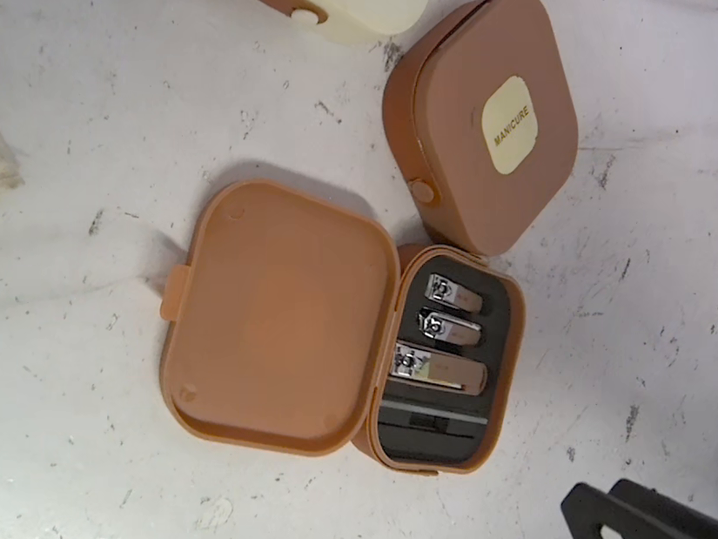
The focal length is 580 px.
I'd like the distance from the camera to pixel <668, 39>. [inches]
19.1 in
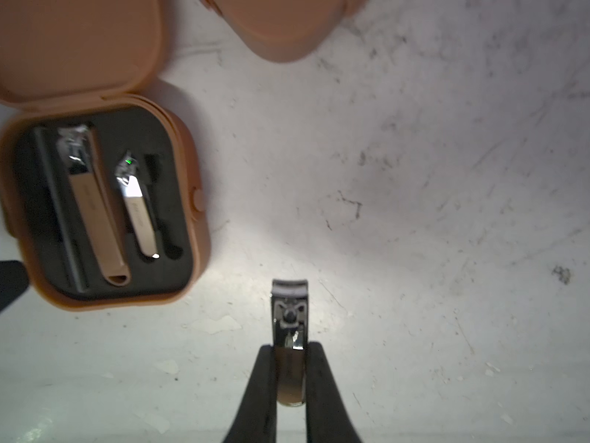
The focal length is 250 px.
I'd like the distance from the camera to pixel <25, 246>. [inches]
5.6 in
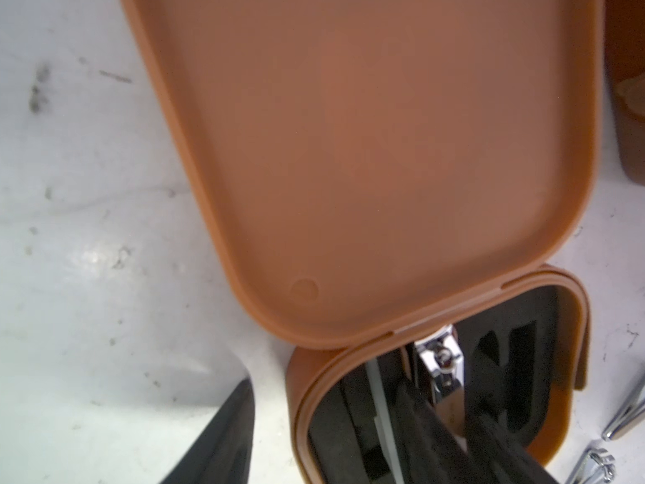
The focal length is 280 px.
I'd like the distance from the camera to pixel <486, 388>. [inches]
4.1 in
